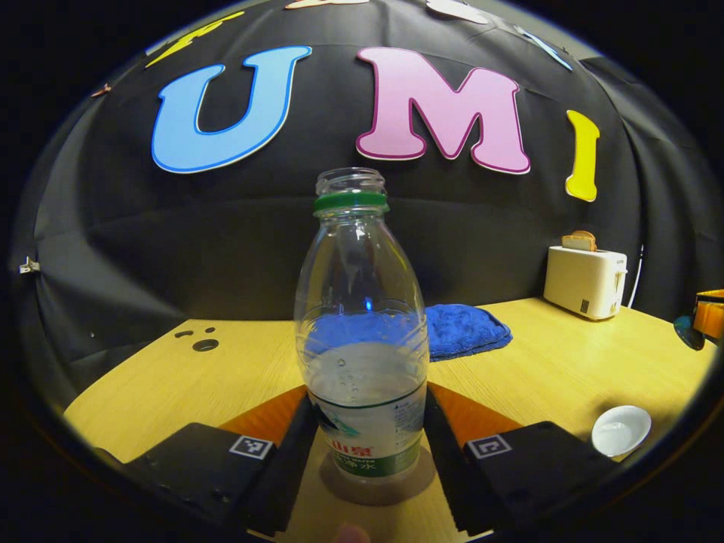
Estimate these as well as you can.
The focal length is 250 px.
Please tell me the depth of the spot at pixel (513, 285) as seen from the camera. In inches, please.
19.8 in
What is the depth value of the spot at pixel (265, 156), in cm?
32.7 cm
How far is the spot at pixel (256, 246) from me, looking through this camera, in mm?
397 mm
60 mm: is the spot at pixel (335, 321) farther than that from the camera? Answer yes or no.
yes
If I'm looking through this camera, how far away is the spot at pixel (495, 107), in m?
0.316 m
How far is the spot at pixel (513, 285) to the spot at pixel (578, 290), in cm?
17.5 cm
